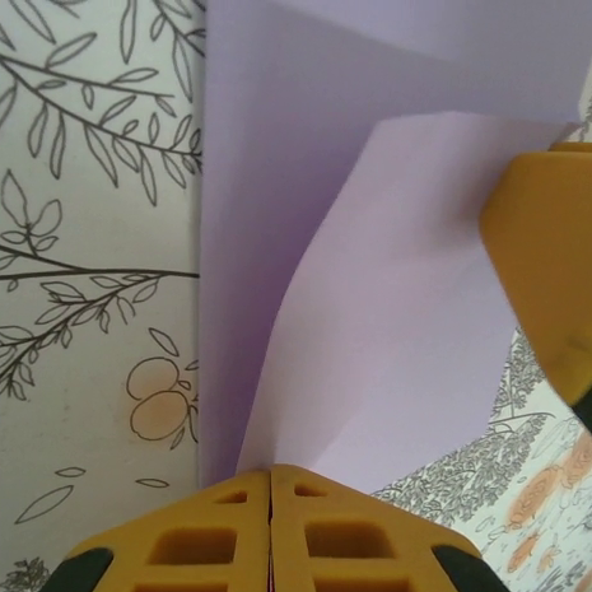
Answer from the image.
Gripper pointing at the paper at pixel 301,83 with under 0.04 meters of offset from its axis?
Nope.

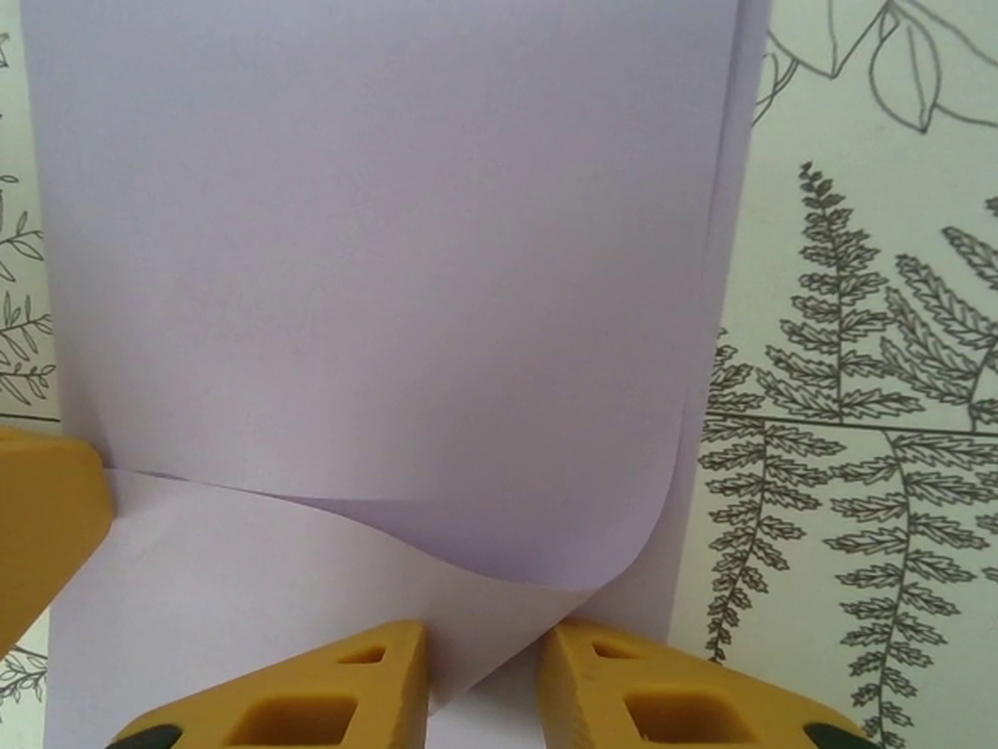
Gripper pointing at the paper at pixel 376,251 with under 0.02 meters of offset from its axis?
Nope.

